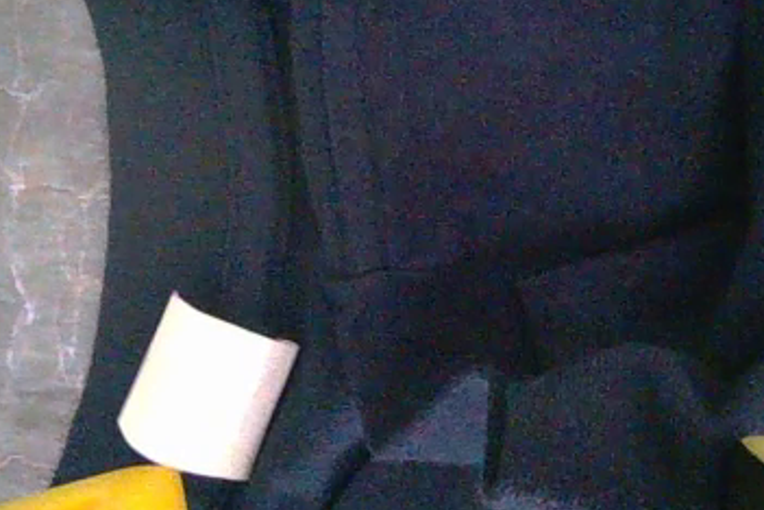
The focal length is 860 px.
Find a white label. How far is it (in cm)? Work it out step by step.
Position in the image: (210, 386)
Edges: (140, 368), (268, 421)
Apparent span = sqrt((268 - 140)^2 + (421 - 368)^2) = 139 px
Real span ≈ 2.3 cm
Distance from the camera = focal length * real span / apparent span = 860 * 2.3 / 139 = 14.2 cm
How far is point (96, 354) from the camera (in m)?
0.146
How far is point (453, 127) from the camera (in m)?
0.139
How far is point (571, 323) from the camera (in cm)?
13.9
